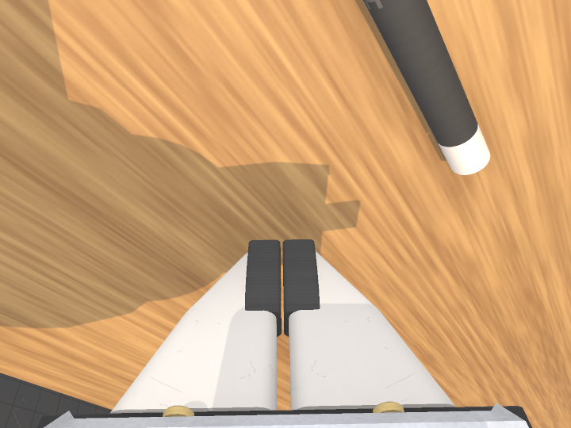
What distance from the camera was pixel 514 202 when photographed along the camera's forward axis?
0.440 ft

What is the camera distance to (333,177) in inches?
4.48

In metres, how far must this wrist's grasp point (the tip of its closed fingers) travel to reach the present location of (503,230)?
0.083

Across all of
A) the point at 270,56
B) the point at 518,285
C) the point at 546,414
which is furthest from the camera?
the point at 546,414

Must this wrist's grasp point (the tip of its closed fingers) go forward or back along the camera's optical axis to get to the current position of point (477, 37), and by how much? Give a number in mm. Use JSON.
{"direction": "back", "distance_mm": 21}

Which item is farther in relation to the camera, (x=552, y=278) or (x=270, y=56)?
(x=552, y=278)

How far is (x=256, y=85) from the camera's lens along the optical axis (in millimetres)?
93

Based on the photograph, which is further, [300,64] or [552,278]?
[552,278]

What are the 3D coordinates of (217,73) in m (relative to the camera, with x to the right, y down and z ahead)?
(-0.015, -0.031, 0.089)

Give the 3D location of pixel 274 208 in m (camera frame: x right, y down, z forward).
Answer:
(-0.003, -0.002, 0.117)

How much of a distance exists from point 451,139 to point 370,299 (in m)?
0.077

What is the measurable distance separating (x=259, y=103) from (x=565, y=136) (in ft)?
0.303

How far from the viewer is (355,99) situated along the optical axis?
99 millimetres

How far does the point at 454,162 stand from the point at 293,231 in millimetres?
50

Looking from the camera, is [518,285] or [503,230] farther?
[518,285]

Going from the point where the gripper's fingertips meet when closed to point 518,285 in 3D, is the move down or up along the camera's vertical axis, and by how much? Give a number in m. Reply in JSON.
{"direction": "down", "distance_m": 0.019}

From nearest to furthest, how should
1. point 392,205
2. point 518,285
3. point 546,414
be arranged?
1. point 392,205
2. point 518,285
3. point 546,414

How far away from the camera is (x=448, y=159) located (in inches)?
4.27

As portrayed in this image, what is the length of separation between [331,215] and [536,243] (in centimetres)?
8.6

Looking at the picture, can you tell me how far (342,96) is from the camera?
0.098 metres

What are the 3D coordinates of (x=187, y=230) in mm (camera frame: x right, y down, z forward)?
(-29, 5, 117)

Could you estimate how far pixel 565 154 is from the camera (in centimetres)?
12.4

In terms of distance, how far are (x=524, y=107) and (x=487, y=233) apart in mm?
49

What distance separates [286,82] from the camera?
0.307 ft

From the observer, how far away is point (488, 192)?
0.129m

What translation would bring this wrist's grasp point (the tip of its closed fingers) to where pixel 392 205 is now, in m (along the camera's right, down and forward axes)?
(0.035, -0.014, 0.010)
